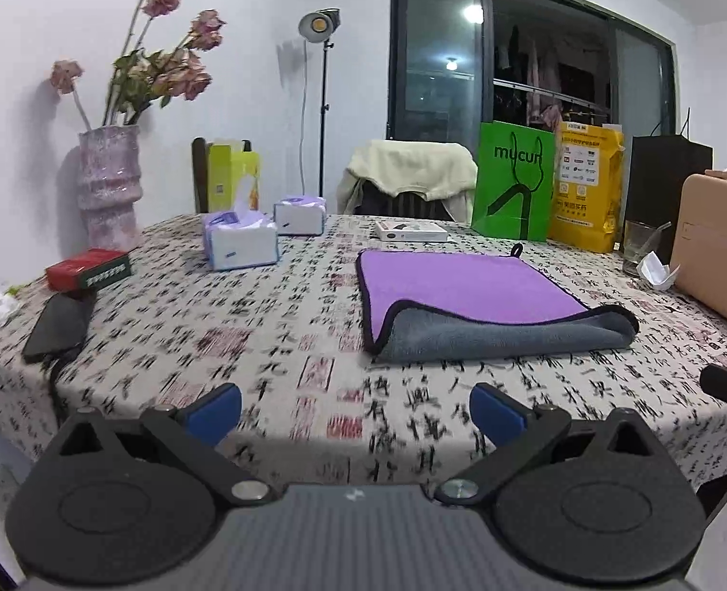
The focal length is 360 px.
Operator: Is the black phone at (59, 325) nearer the camera than the red box at (90, 268) is? Return a boolean.
Robot: true
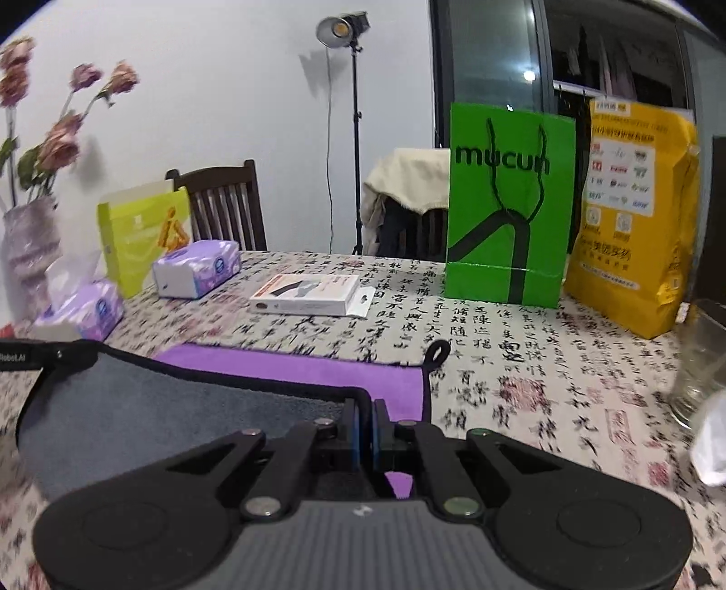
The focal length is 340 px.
Operator: Is the surface at (182, 206) nearer the camera than the surface at (561, 260) is? Return a boolean.
Robot: false
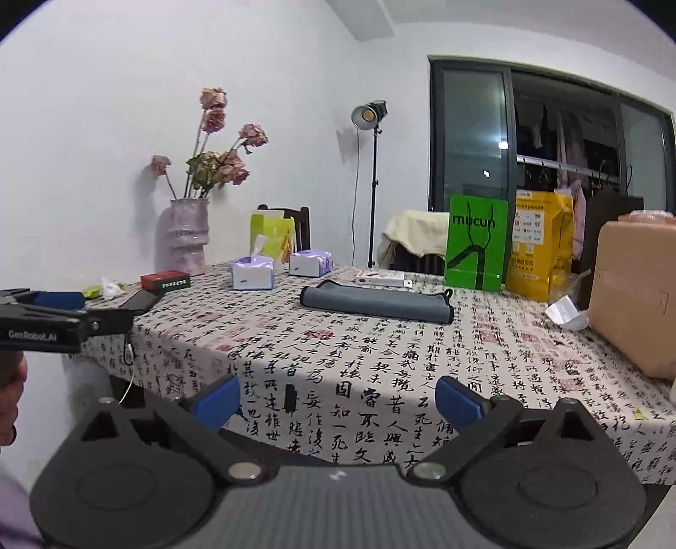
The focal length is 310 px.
Operator: Is the towel at (376, 301) nearer the camera than the surface at (479, 117) is? Return a boolean.
Robot: true
